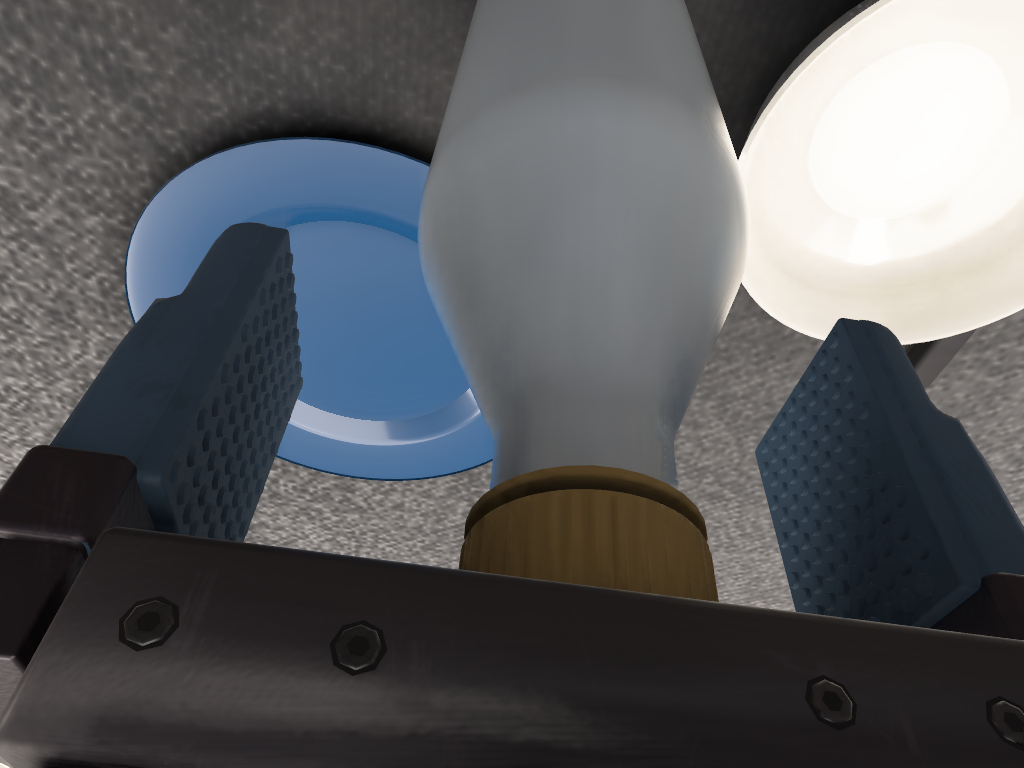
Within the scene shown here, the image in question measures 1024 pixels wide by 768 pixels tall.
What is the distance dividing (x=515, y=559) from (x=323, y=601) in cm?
2.5

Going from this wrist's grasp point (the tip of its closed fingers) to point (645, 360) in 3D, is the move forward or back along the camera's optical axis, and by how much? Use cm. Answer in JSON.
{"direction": "back", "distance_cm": 2.7}

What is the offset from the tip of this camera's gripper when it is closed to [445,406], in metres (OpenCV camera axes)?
(-0.048, 0.020, 0.296)

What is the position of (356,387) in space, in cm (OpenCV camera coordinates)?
(-9.4, 0.2, 42.0)

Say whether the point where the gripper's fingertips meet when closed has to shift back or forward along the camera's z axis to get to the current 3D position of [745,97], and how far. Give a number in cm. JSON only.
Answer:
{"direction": "forward", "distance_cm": 16.0}

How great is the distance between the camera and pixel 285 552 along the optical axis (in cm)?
6.6

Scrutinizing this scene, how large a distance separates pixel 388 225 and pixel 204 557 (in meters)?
0.287

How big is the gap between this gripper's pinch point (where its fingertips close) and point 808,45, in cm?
19.4

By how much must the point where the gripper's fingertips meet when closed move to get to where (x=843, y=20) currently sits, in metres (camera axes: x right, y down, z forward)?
(0.104, -0.117, 0.102)

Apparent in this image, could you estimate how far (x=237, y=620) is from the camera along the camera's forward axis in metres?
0.060

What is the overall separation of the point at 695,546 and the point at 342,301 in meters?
0.316

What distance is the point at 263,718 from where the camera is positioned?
0.181 feet

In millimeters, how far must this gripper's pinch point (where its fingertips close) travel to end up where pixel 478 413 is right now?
290

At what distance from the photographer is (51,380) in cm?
43.7

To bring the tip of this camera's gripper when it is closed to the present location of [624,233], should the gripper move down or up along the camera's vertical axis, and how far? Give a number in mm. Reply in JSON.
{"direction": "up", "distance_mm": 18}

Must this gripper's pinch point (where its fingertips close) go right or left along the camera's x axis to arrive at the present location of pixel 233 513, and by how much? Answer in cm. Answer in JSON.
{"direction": "left", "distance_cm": 5.0}

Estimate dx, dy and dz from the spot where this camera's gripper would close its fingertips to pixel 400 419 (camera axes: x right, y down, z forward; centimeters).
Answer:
(-7.8, 2.8, 30.7)

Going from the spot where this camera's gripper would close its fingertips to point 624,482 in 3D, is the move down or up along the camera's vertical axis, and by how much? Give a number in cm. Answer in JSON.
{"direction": "down", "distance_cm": 1.8}

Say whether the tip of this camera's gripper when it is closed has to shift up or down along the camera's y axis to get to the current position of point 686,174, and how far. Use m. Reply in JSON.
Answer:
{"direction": "up", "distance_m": 0.030}

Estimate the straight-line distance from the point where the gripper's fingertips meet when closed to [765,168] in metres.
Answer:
0.212
